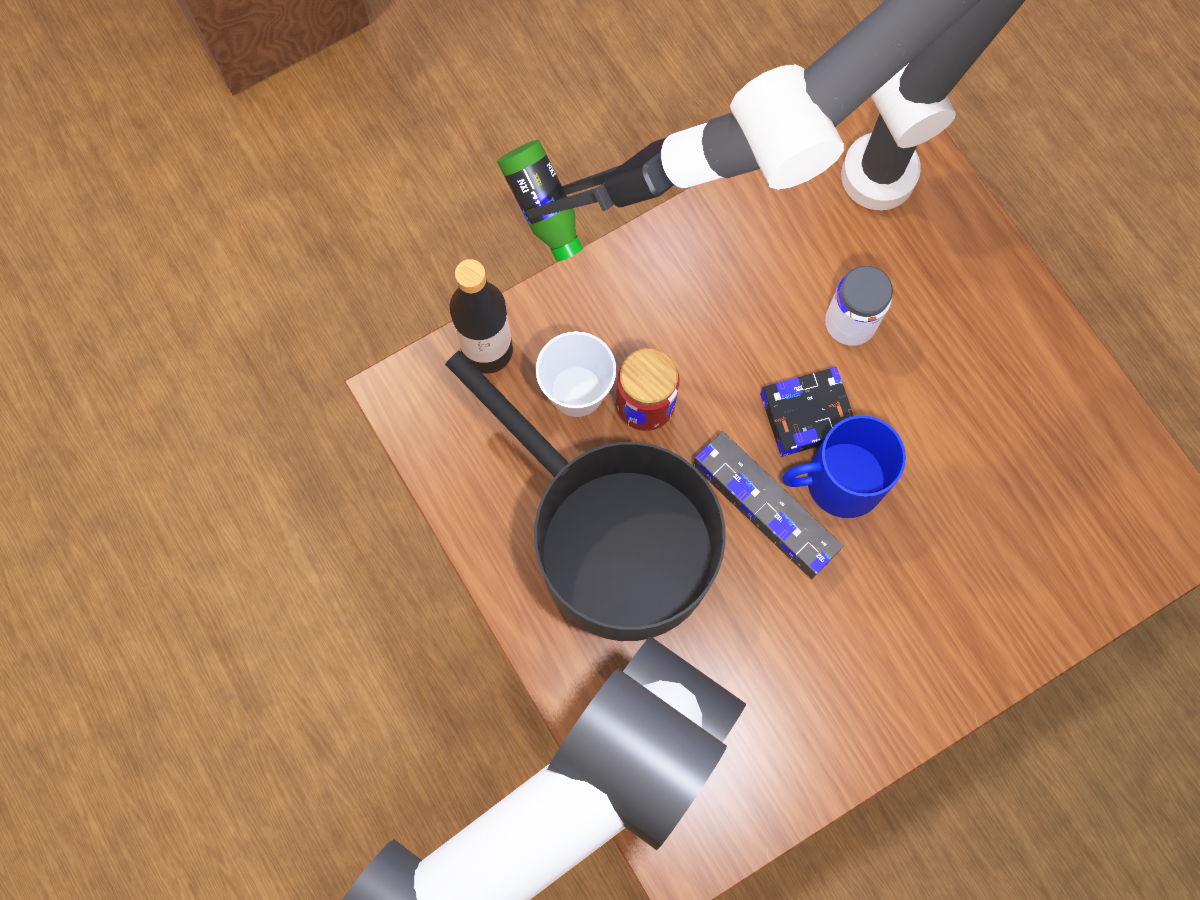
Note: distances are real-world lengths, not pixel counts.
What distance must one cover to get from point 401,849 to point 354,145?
1665mm

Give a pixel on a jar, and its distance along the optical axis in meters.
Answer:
(647, 389), 1.494 meters

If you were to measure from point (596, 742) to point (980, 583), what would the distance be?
62.1 centimetres

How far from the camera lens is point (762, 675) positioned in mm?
1521

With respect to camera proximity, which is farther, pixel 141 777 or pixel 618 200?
pixel 141 777

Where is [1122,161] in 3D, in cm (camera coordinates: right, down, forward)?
(95.8, -52.9, 254.4)

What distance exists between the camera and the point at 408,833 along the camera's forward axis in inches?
87.76

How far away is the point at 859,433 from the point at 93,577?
4.625 ft

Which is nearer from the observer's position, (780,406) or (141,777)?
(780,406)

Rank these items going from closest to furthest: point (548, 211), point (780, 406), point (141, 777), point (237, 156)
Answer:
point (548, 211) → point (780, 406) → point (141, 777) → point (237, 156)

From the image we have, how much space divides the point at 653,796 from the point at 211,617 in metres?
1.403

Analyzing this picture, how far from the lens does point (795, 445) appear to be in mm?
1560

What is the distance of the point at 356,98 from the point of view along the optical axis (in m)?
2.572

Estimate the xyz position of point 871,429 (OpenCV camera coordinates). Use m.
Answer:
(0.297, -0.022, 1.517)

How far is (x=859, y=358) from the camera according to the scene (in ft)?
5.307

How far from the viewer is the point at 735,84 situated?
2.582 m

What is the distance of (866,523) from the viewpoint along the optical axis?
5.138ft

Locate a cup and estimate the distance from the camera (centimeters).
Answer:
(576, 372), 160.8 centimeters

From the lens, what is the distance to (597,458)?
149.8cm
